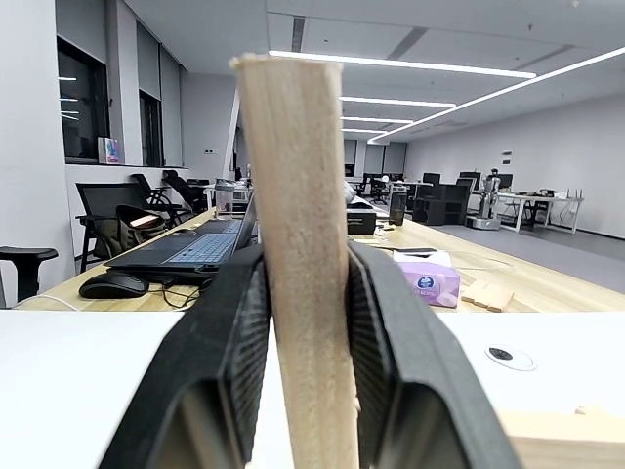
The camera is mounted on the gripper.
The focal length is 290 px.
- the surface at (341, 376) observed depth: 86 millimetres
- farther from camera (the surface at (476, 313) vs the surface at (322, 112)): the surface at (476, 313)
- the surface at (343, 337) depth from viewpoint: 82 millimetres
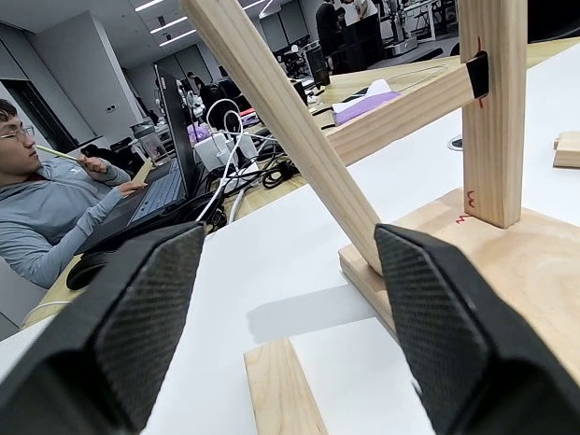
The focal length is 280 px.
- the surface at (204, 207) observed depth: 550 millimetres
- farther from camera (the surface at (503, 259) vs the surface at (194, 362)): the surface at (194, 362)
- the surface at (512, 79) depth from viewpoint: 181 millimetres
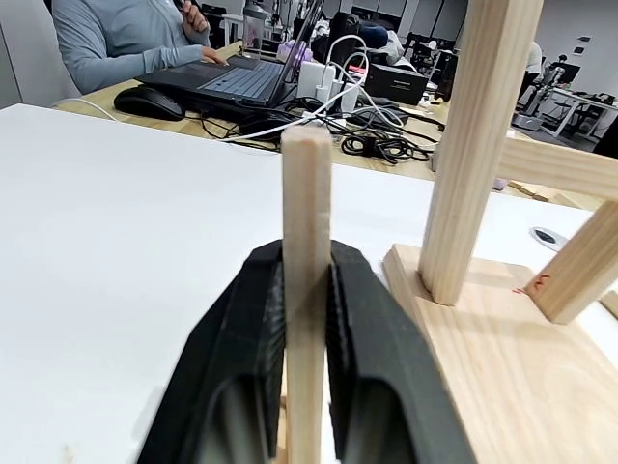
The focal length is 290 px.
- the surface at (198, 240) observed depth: 274 millimetres
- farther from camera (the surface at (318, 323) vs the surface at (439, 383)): the surface at (318, 323)
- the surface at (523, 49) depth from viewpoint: 135 millimetres
